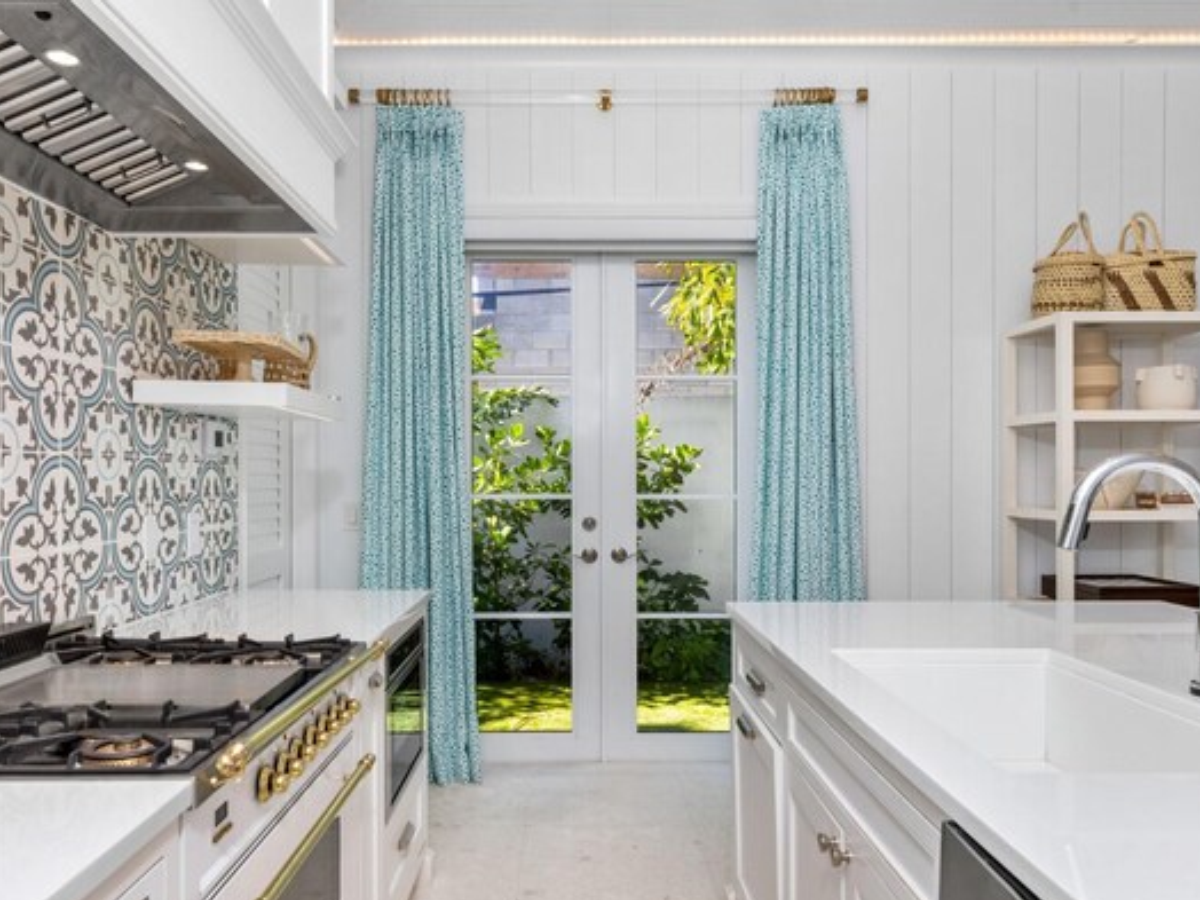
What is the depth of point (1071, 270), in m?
3.303
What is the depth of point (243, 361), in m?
2.393
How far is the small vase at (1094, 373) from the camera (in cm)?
337.7
